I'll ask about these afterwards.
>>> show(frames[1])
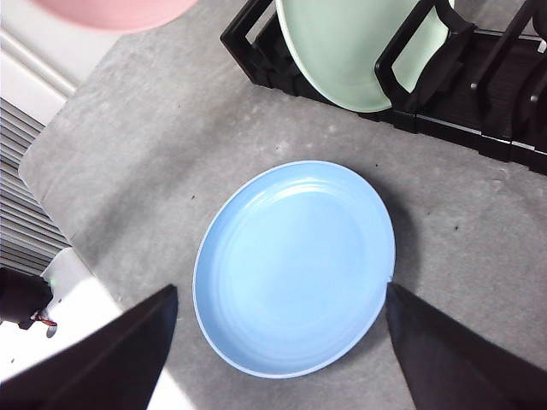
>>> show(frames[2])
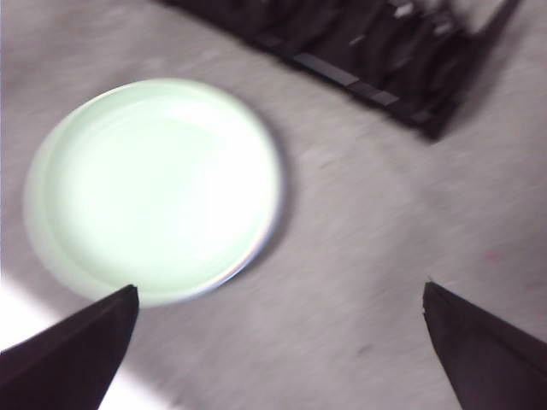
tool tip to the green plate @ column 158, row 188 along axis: 9.4 inches
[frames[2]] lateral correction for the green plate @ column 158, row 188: Left
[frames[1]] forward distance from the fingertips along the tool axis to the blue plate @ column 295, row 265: 8.2 inches
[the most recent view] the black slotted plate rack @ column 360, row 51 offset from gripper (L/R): Right 3.0 inches
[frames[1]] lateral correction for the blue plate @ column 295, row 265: Right 0.5 inches
